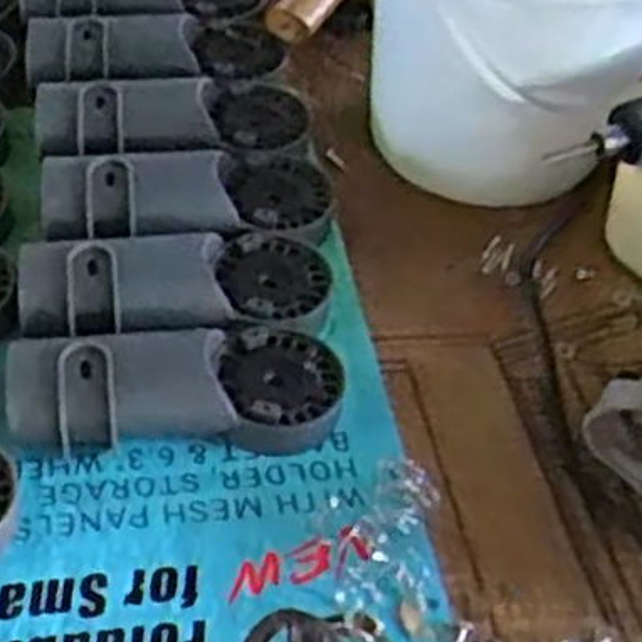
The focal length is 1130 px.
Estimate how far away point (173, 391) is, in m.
0.535
